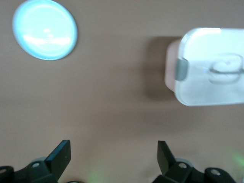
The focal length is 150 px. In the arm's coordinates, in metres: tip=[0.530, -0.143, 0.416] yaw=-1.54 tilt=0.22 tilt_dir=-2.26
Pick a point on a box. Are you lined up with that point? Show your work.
Box: pixel (213, 72)
Spot straight below the gripper: (102, 85)
Gap right in the picture ≈ 0.345 m
Gap up in the picture ≈ 0.049 m
Picture right, in the arm's axes = (cos(yaw), sin(yaw)) = (cos(-1.54), sin(-1.54)) = (0.031, -1.000)
Picture up, in the arm's axes = (-sin(yaw), cos(yaw)) = (1.000, 0.031)
Move = gap right × picture right + gap up × picture up = 0.345 × (0.031, -1.000) + 0.049 × (1.000, 0.031) = (0.060, -0.343) m
Goal = tip + move = (0.530, -0.143) + (0.060, -0.343) = (0.590, -0.486) m
Length of the move = √(0.060² + (-0.343)²) = 0.348 m
Lined up (within 0.02 m)? 0.348 ≥ 0.02, so no
